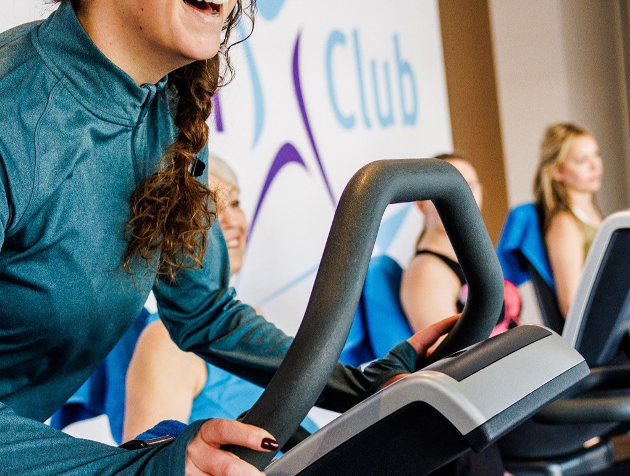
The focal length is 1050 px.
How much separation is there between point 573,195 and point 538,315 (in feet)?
6.94

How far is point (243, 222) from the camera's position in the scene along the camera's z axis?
115 inches

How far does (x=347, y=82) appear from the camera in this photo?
4.48 metres

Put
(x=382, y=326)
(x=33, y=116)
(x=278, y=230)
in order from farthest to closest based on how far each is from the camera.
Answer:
1. (x=278, y=230)
2. (x=382, y=326)
3. (x=33, y=116)

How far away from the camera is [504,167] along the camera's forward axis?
24.7 ft

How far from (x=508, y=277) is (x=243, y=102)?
113cm

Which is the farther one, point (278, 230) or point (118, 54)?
point (278, 230)

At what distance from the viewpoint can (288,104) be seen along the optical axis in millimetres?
4064

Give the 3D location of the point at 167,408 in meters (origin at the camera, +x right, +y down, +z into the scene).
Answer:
(-0.31, 0.36, 2.21)

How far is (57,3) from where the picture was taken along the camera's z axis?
49.0 inches

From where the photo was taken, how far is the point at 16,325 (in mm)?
1144

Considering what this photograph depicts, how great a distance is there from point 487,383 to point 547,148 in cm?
339

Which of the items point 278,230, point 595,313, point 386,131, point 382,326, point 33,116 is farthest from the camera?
point 386,131

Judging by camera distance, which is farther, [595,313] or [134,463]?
[595,313]

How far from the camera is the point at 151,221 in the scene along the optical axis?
1.16 metres

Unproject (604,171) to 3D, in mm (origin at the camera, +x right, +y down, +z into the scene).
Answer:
(2023, -466, 7475)

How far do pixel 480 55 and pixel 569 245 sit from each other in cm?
406

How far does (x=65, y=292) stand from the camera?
3.70ft

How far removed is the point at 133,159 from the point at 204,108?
0.15 metres

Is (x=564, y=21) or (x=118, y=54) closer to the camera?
(x=118, y=54)

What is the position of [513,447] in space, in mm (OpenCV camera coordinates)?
(531, 561, 2887)

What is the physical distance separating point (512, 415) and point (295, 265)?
3.26 m

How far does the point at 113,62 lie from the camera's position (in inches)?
45.3
